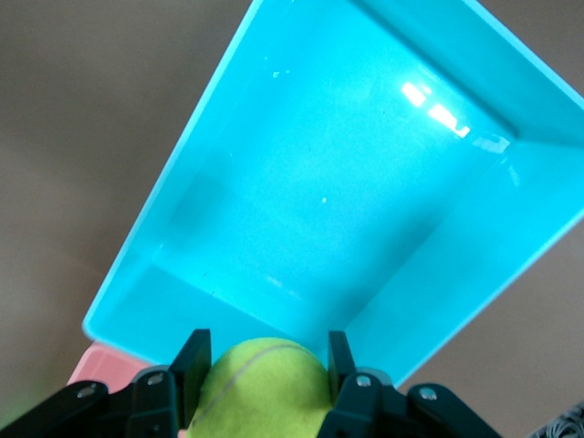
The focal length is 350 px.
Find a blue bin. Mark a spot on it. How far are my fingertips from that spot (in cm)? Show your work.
Where the fingertips would meet: at (270, 349), depth: about 16.4 cm
Blue bin: at (376, 163), depth: about 32.0 cm
Forward = object depth - fingertip depth = 32.0 - 16.4 = 15.6 cm
Right of the fingertips: about 8.5 cm
Down from the fingertips: about -11.1 cm
Total distance = sqrt(forward^2 + right^2 + down^2) = sqrt(15.6^2 + 8.5^2 + (-11.1)^2) = 20.9 cm
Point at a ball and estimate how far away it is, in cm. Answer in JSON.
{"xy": [266, 388], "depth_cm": 12.8}
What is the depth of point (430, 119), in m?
0.304
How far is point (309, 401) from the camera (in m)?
0.128
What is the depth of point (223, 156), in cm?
31.5
